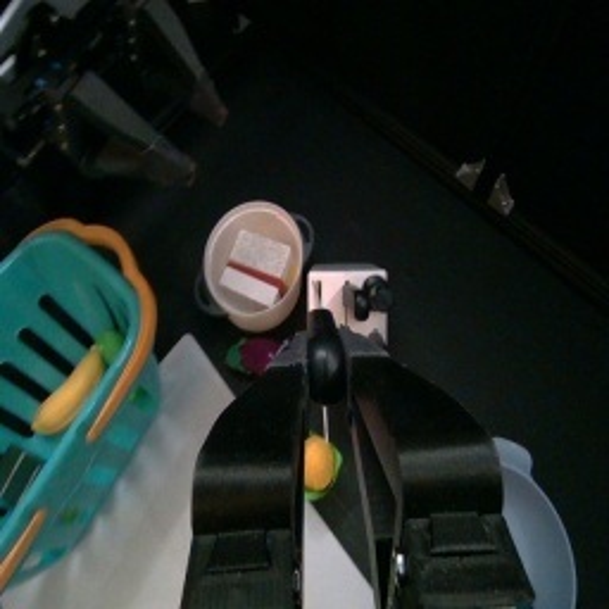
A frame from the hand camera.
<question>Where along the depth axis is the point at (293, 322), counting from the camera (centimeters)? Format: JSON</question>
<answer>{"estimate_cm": 46.2}</answer>
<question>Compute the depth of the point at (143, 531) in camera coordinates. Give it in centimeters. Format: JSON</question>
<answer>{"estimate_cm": 38.0}</answer>
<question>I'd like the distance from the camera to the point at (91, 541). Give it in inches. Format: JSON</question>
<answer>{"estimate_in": 14.9}</answer>
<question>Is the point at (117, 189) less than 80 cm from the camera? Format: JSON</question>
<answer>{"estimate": true}</answer>
